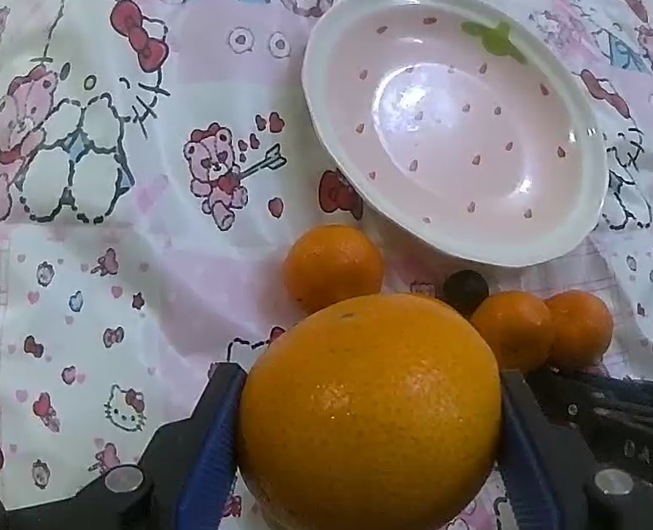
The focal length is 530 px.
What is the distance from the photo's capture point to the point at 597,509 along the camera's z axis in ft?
0.22

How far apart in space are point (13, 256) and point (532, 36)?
0.34m

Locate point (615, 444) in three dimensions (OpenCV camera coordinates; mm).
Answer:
(103, 66, 161)

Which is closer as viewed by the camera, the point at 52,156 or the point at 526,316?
the point at 52,156

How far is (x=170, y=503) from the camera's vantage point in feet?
0.24

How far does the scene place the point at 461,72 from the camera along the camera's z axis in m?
0.32

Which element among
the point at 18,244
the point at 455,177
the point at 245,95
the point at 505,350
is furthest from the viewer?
the point at 455,177

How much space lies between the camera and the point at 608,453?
16.3 cm

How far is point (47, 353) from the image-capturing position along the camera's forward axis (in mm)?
193

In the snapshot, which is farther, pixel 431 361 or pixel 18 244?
pixel 18 244

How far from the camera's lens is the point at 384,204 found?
0.24 meters

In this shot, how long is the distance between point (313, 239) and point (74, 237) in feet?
0.34

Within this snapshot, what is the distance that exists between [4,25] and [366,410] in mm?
286

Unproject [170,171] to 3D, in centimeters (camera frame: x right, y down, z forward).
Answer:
(-7.3, -4.3, 23.4)

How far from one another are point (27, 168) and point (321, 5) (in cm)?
19.8

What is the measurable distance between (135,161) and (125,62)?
0.190ft

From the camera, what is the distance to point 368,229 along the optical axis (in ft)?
0.87

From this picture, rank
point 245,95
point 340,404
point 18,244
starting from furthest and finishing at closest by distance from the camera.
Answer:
1. point 245,95
2. point 18,244
3. point 340,404

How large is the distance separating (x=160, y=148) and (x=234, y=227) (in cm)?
5.2

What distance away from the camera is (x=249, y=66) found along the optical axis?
265 mm

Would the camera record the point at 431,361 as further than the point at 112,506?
Yes

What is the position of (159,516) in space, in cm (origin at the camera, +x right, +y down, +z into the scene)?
(-2.6, 3.9, 7.2)

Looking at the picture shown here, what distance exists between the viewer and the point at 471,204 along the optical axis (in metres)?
0.29
